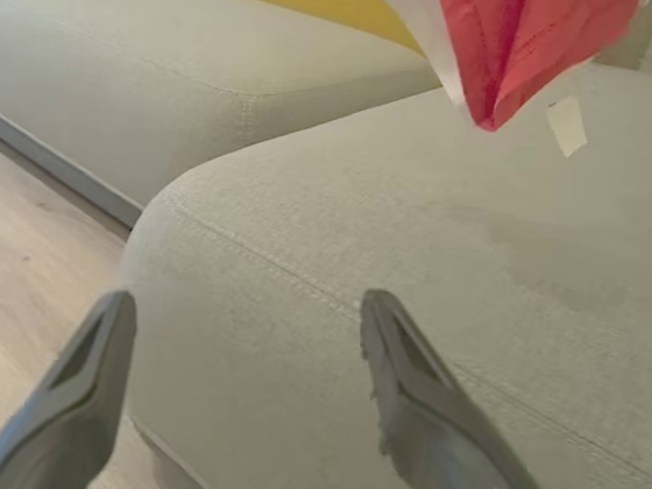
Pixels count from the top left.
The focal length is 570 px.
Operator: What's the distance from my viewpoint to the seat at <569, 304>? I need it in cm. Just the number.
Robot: 36.8
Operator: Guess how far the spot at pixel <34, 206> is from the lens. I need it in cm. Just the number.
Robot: 103.8
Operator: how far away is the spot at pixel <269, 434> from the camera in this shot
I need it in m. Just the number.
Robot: 0.403
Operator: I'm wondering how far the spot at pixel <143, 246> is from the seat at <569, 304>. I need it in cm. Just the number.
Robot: 32.2
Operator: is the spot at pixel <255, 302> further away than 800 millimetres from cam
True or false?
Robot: False
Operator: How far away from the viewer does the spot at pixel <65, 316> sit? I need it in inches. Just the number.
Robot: 31.4
